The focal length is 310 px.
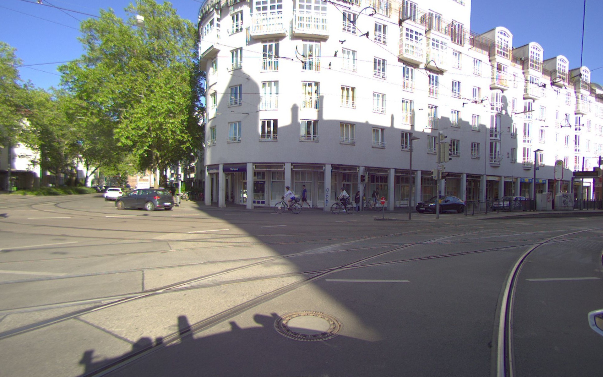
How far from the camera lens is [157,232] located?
7.67 m

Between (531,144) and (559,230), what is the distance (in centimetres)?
3248

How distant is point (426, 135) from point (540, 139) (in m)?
21.2

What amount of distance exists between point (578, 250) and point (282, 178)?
68.1 feet

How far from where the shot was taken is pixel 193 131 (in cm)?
3570

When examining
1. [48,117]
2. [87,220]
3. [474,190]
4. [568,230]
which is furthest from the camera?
[48,117]

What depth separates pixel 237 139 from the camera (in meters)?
24.0

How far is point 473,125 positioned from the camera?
106ft

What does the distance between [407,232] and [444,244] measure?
2066 mm

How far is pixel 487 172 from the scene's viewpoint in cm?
3324

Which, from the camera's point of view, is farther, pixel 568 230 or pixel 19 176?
pixel 19 176

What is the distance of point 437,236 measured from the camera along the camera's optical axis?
8757 mm

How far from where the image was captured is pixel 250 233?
8.21m

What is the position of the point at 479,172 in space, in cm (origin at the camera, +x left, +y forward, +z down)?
(-1851, 3254, -188)

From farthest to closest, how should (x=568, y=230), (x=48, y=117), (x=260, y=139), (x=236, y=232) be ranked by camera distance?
(x=48, y=117)
(x=260, y=139)
(x=568, y=230)
(x=236, y=232)

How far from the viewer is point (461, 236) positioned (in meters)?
8.99

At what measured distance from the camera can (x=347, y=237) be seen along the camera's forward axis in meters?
8.20

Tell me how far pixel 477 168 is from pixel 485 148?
2.56 m

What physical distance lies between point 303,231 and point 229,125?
59.2 feet

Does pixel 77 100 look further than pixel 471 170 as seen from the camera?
No

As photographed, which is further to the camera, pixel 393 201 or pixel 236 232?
pixel 393 201

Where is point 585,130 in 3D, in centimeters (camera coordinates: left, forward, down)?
(-4137, 4534, -852)

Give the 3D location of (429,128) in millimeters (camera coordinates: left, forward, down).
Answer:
(-11540, 28498, -5526)
